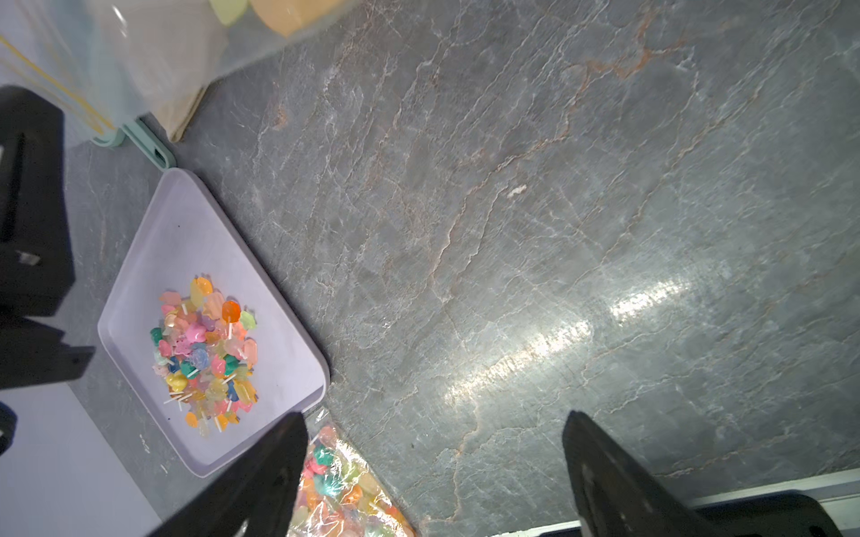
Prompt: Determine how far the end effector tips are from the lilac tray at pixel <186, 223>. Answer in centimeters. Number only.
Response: 36.3

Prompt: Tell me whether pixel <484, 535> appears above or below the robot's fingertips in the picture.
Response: below

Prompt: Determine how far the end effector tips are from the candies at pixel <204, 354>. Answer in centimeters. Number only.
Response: 39.7

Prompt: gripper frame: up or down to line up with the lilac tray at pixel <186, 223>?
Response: down

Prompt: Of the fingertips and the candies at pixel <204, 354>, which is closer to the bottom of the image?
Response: the fingertips

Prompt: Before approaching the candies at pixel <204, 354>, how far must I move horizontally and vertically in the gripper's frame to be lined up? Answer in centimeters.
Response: 28.1 to the left and 17.3 down

